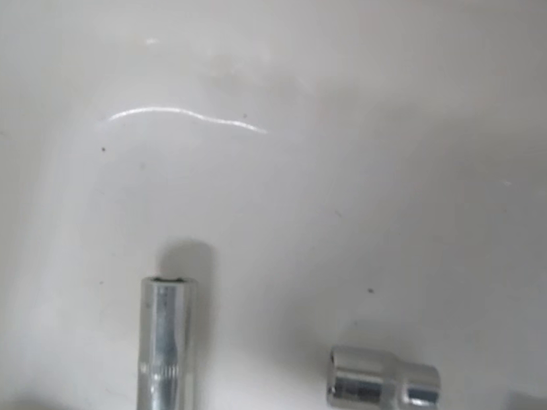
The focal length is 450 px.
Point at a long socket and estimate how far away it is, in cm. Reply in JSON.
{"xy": [166, 366], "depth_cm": 13.6}
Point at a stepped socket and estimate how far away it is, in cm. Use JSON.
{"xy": [384, 381], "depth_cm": 12.0}
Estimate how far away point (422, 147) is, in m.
0.120
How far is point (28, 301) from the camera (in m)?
0.146
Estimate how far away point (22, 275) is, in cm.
14.4
